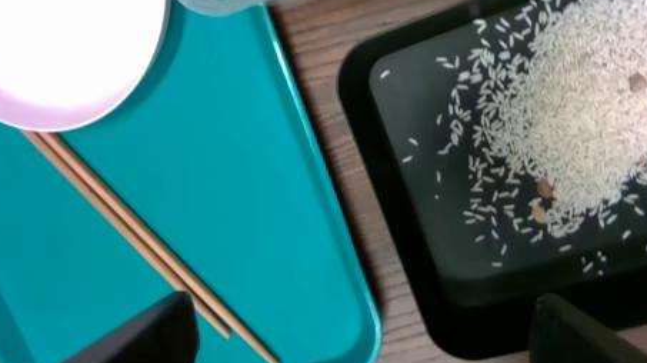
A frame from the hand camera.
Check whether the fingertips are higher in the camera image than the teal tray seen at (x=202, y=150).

No.

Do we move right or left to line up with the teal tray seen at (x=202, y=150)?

left

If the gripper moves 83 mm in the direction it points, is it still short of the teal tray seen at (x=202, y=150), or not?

Yes.

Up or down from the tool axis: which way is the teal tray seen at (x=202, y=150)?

Down.

